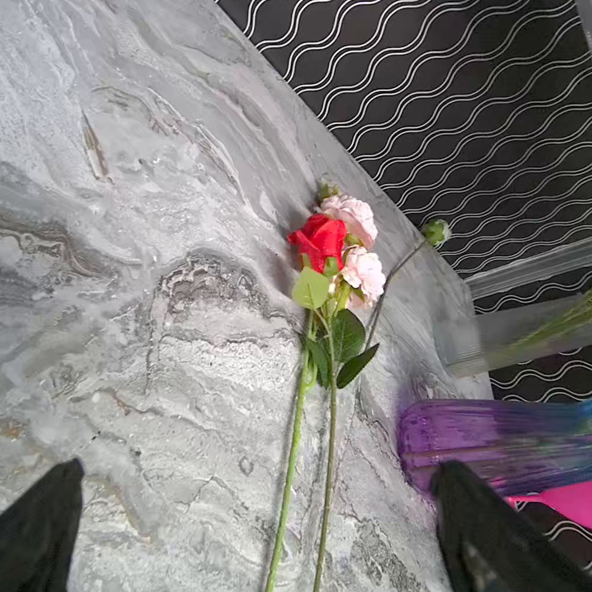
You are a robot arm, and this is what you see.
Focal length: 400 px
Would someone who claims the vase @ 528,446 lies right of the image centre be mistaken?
no
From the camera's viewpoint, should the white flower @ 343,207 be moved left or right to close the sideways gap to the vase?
right
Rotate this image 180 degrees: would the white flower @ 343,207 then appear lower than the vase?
yes
